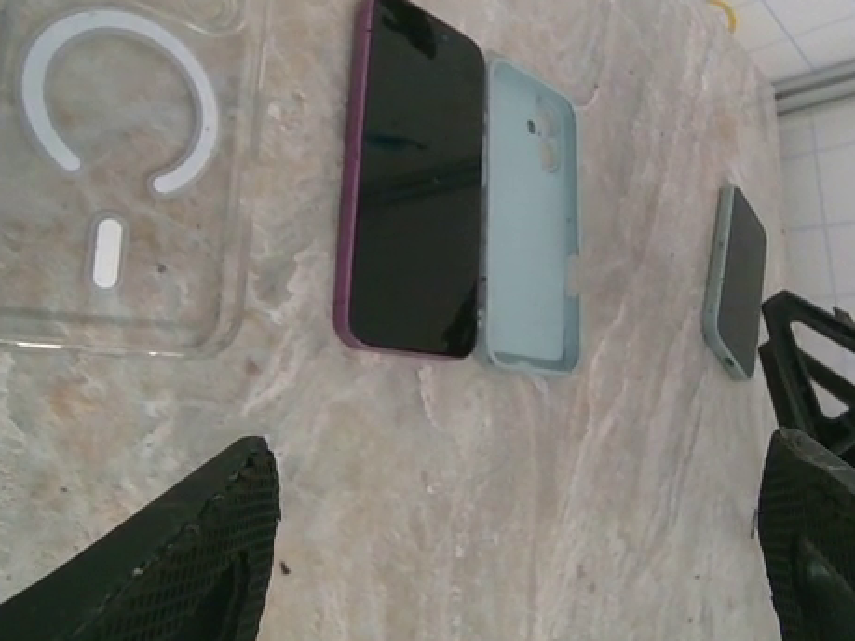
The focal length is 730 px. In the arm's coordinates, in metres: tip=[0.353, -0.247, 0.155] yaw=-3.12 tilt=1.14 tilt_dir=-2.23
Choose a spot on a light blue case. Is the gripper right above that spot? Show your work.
Light blue case: pixel (531, 153)
Where the gripper would land: (39, 463)
Error right in the image ≈ 0.208 m
Error up in the image ≈ 0.151 m
Image right, in the arm's axes = (cos(yaw), sin(yaw)) = (cos(-3.12), sin(-3.12)) = (-1.000, -0.022)
Image up, in the arm's axes = (-sin(yaw), cos(yaw)) = (0.022, -1.000)
Move = error right · image right + error up · image up = 0.208 · (-1.000, -0.022) + 0.151 · (0.022, -1.000) = (-0.205, -0.156) m
Target = tip + move = (0.353, -0.247) + (-0.205, -0.156) = (0.148, -0.403) m
Length of the move = √((-0.205)² + (-0.156)²) = 0.258 m
Lined up (within 0.02 m)? 0.258 ≥ 0.02, so no
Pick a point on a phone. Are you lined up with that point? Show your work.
Phone: pixel (410, 213)
Where the gripper would land: (39, 463)
Error right in the image ≈ 0.116 m
Error up in the image ≈ 0.094 m
Image right, in the arm's axes = (cos(yaw), sin(yaw)) = (cos(-3.12), sin(-3.12)) = (-1.000, -0.022)
Image up, in the arm's axes = (-sin(yaw), cos(yaw)) = (0.022, -1.000)
Move = error right · image right + error up · image up = 0.116 · (-1.000, -0.022) + 0.094 · (0.022, -1.000) = (-0.114, -0.097) m
Target = tip + move = (0.353, -0.247) + (-0.114, -0.097) = (0.239, -0.344) m
Length of the move = √((-0.114)² + (-0.097)²) = 0.150 m
Lined up (within 0.02 m)? 0.150 ≥ 0.02, so no
